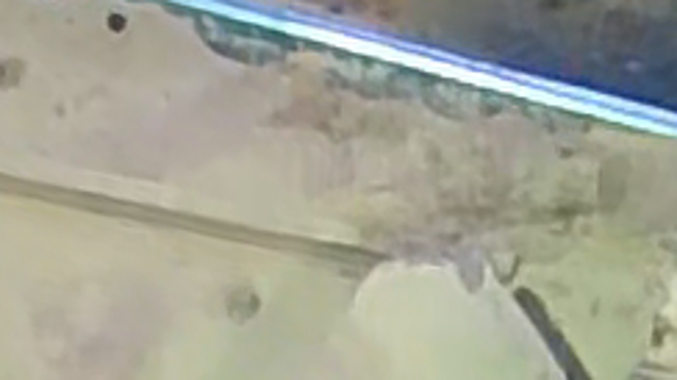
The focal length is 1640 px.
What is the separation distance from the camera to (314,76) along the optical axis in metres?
1.911

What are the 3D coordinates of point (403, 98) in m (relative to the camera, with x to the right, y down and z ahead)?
(0.073, -0.104, 1.897)

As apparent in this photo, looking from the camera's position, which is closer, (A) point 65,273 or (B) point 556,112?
(A) point 65,273

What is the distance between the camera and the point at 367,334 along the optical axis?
155.7 cm

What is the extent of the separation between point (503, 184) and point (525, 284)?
16.3 centimetres

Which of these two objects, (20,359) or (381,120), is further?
(381,120)

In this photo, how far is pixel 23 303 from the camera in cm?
169.2

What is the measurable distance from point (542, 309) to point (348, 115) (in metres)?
0.356

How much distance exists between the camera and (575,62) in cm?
202.5

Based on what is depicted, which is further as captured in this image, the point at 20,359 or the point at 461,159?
the point at 461,159

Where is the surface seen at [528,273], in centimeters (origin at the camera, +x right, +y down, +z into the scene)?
(19.6, 8.7, 172.5)

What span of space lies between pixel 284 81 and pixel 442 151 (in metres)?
0.203

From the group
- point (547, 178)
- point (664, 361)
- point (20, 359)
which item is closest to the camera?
point (664, 361)

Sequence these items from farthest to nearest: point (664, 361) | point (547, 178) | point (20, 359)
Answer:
point (547, 178), point (20, 359), point (664, 361)

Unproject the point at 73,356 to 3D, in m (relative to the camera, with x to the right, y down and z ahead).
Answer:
(-0.270, 0.169, 1.657)

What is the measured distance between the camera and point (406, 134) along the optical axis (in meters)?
1.877

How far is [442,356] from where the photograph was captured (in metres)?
1.471

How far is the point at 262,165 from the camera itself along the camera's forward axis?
1.855 metres

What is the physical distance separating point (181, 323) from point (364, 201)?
0.922ft

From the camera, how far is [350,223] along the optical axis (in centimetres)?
175.7

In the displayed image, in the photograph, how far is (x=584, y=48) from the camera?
6.684ft

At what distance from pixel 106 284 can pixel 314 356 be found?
0.859 feet

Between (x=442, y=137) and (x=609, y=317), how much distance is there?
0.325 meters
